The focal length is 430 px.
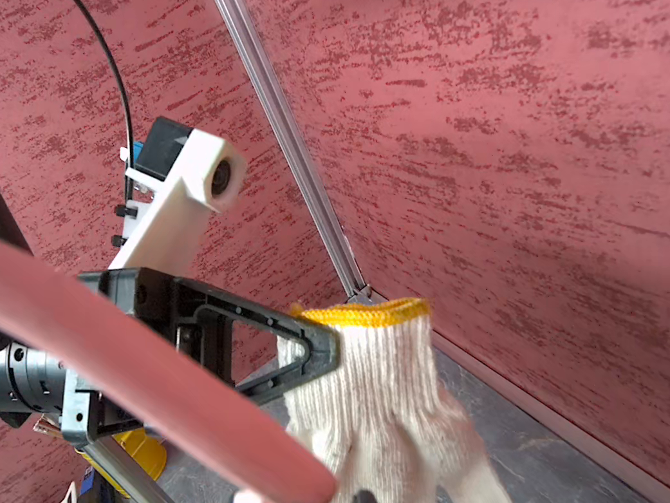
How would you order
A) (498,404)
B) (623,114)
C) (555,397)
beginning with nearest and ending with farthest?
(623,114)
(555,397)
(498,404)

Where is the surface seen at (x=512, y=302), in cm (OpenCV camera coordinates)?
(19.4, 5.3, 49.2)

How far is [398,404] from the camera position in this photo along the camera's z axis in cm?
18.9

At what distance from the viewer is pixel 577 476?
1.523ft

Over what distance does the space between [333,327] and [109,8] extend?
0.643 metres

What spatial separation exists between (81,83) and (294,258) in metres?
0.449

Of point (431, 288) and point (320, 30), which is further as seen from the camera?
point (431, 288)

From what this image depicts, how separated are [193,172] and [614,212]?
29.0cm

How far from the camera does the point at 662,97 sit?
0.847ft

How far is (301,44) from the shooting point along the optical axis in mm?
587

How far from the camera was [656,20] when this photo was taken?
0.241 meters

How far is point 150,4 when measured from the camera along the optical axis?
0.641 m

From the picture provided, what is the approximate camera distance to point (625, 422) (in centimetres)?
44.4

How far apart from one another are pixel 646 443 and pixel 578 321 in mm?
136

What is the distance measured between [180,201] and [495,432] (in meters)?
0.481

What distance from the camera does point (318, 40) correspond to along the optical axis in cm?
54.4

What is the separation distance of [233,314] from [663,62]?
257mm

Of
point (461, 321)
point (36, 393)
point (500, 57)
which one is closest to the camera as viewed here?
point (36, 393)

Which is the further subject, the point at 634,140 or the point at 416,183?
the point at 416,183

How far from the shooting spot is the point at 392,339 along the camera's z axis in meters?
0.187

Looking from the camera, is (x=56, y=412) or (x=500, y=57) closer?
(x=56, y=412)

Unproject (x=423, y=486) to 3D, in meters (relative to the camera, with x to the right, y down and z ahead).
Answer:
(0.039, 0.098, 0.192)

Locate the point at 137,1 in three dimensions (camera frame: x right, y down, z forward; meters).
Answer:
(-0.293, -0.341, 0.632)
